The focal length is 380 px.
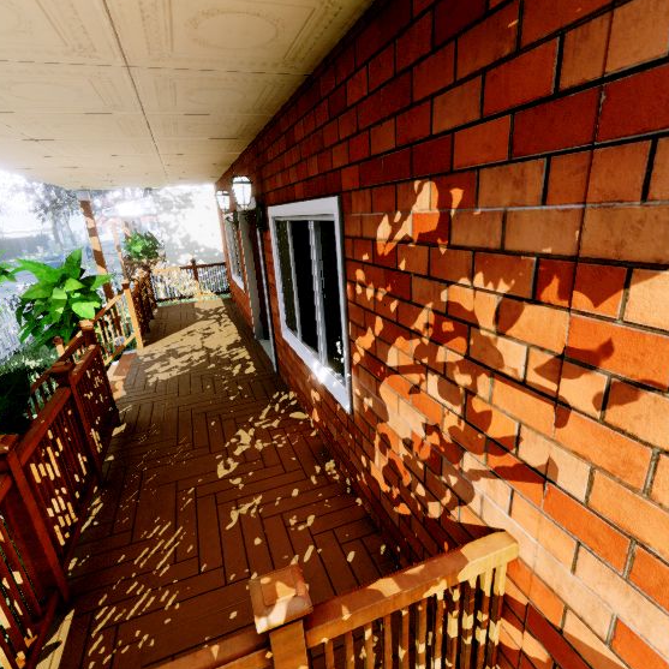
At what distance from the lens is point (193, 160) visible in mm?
5372

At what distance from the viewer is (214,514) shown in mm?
2755

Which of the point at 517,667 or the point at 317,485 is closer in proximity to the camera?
the point at 517,667

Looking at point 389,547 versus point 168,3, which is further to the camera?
point 389,547

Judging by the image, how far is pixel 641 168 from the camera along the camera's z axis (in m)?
0.78

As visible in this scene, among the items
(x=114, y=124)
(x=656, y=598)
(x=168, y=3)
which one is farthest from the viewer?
(x=114, y=124)

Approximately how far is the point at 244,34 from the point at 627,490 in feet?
7.29

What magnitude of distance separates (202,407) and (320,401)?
5.55ft

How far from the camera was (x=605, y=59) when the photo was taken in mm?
811

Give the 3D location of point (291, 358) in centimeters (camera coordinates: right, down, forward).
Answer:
(-49, 28, 429)

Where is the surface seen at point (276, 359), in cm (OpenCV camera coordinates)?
(-78, 35, 515)

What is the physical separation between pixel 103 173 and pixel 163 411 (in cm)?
416

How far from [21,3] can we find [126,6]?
1.16 feet

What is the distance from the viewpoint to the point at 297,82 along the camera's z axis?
8.10 feet

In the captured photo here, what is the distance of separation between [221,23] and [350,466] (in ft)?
8.86

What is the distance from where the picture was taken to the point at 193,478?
124 inches

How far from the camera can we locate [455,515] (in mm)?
1616

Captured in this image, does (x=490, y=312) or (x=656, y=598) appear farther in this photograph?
(x=490, y=312)

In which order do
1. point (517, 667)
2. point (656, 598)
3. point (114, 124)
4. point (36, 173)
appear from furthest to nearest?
point (36, 173), point (114, 124), point (517, 667), point (656, 598)

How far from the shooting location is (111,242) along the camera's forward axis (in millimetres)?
76064

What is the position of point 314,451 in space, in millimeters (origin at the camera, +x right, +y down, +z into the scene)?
(-185, 1055, 3431)

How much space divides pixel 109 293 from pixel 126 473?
281 inches

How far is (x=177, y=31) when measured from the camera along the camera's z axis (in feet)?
5.61
